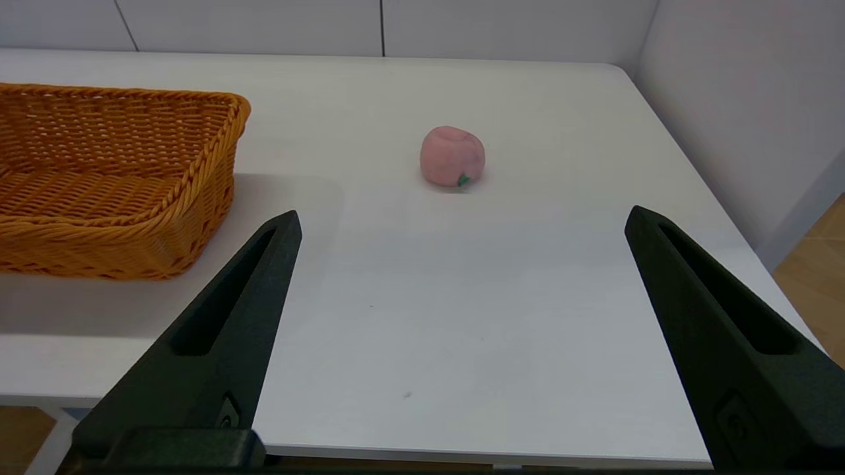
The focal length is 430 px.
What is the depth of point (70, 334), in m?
0.282
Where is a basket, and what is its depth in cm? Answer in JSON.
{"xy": [113, 178], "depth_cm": 40.7}
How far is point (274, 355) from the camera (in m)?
0.271
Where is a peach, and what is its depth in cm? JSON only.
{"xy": [453, 156], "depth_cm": 38.7}
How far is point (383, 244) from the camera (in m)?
0.348
